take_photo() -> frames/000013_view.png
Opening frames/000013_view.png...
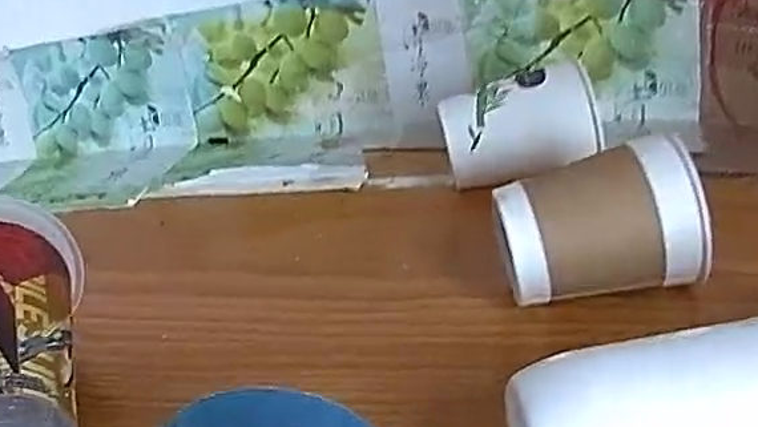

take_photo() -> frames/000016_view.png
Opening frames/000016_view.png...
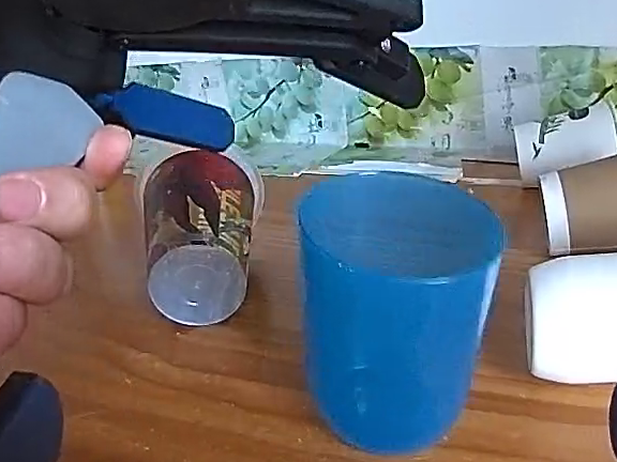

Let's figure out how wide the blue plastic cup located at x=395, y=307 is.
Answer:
0.066 metres
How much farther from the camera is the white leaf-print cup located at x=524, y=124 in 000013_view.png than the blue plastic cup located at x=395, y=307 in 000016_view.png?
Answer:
0.223 metres
